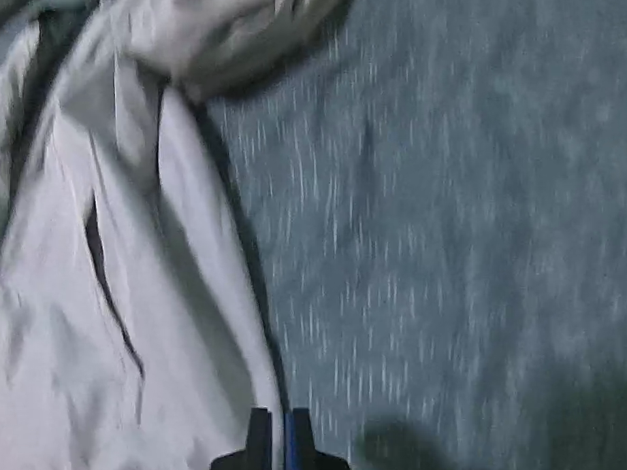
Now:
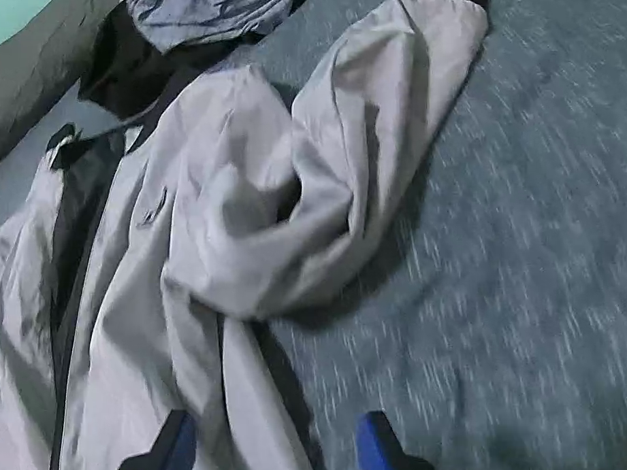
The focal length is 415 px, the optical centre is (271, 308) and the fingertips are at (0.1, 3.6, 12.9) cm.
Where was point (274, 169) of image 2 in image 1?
out of view
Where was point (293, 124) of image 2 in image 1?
out of view
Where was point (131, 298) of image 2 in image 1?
[89, 88]
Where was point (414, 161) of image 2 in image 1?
out of view
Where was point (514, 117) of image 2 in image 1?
out of view
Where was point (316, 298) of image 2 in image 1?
[246, 70]
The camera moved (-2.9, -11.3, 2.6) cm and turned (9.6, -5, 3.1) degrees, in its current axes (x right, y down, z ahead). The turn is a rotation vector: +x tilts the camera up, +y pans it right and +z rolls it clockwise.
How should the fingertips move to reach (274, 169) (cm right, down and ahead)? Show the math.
Match in image 1: out of view, so can't triangulate
Depth by eye ~ 29.2 cm
Right of the camera ~ 0.2 cm
Down from the camera ~ -10.2 cm
From the fingertips = (right, down, depth) - fingertips = (0.2, -10.2, 29.2) - (0.1, 3.6, 12.9) = (0.1, -13.8, 16.3) cm
Between the fingers? no
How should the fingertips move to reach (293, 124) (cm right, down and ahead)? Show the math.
Match in image 1: out of view, so can't triangulate
Depth by eye ~ 28.1 cm
Right of the camera ~ 1.6 cm
Down from the camera ~ -13.4 cm
From the fingertips = (right, down, depth) - fingertips = (1.6, -13.4, 28.1) - (0.1, 3.6, 12.9) = (1.5, -17.0, 15.2) cm
Between the fingers? no
